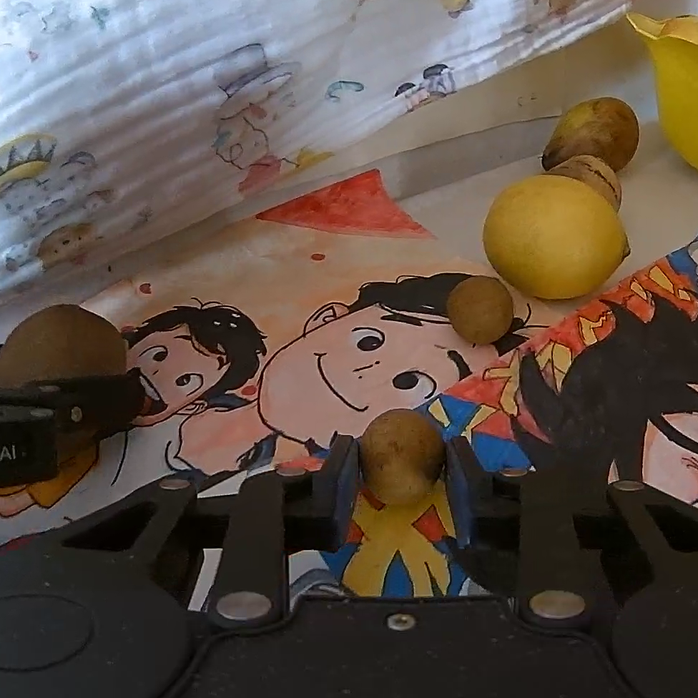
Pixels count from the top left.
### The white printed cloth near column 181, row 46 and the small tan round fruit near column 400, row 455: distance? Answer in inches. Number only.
6.9

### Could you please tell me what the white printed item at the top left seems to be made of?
Thin woven fabric

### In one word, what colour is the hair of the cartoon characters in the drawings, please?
Black

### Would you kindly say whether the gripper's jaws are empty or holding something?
Holding something round

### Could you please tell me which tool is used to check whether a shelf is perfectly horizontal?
A spirit level

